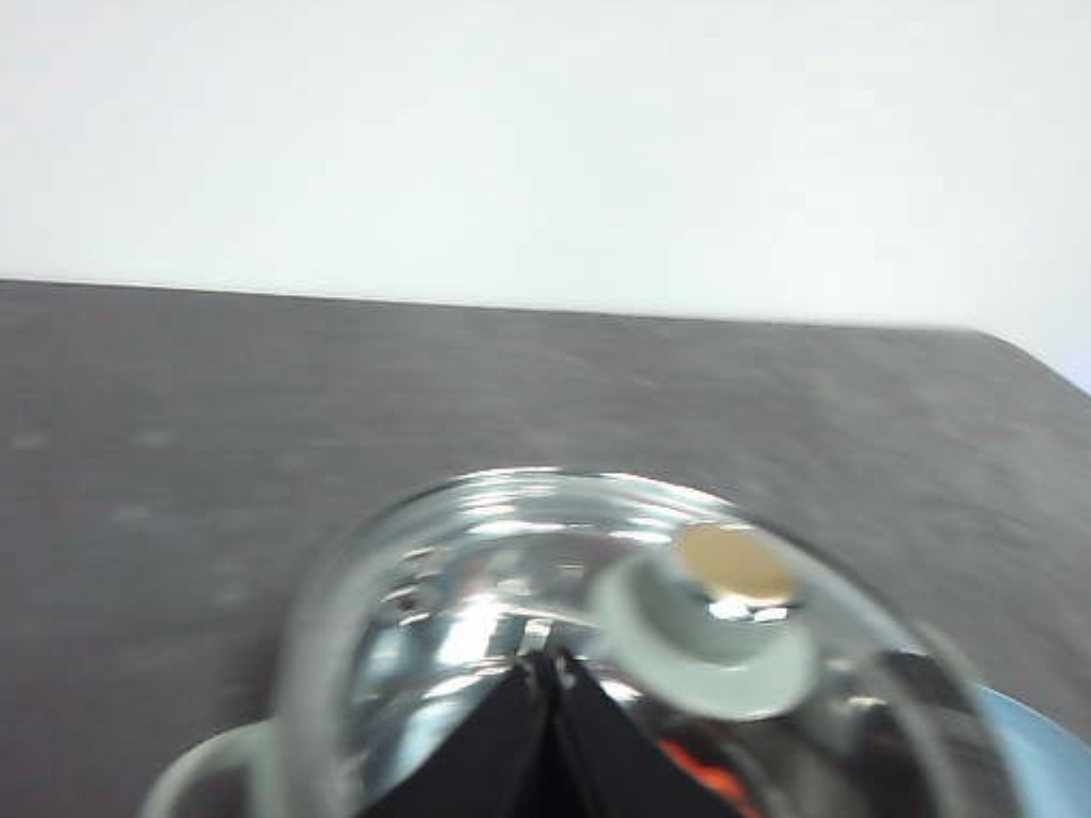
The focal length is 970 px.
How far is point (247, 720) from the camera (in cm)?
43.8
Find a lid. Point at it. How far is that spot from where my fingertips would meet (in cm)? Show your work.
Where the fingertips would meet: pixel (547, 681), depth ≈ 13.3 cm
Lid: pixel (772, 675), depth ≈ 28.3 cm
Forward = object depth - fingertip depth = 28.3 - 13.3 = 15.0 cm
Right of the fingertips ≈ 6.5 cm
Down from the fingertips ≈ 2.9 cm
Total distance = √(forward² + right² + down²) = √(15.0² + 6.5² + 2.9²) = 16.6 cm
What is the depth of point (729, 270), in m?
0.945
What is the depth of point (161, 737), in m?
0.421
